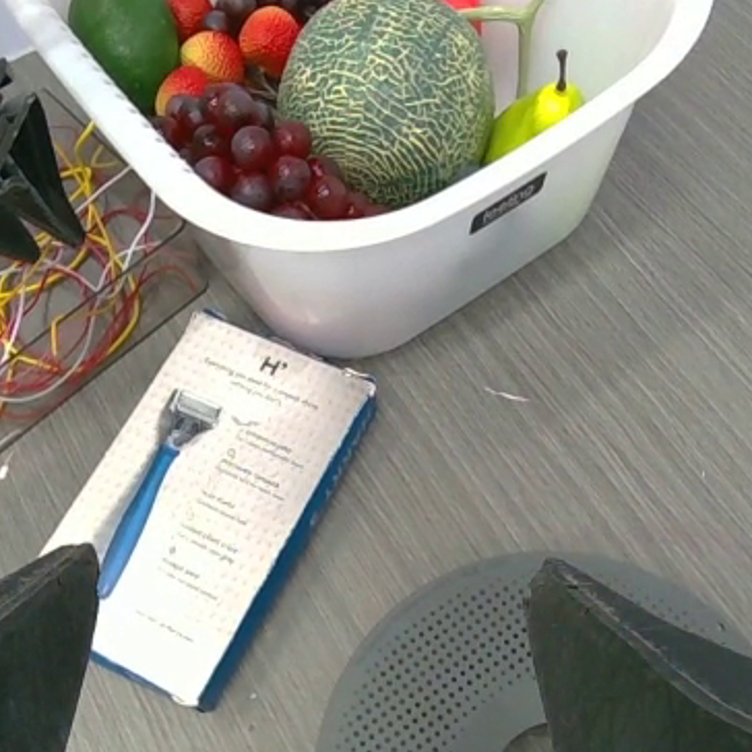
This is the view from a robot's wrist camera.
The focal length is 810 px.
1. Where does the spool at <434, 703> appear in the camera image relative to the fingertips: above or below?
Below.
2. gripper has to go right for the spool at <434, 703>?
Yes.
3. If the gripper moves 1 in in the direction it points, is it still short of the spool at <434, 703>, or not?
Yes.
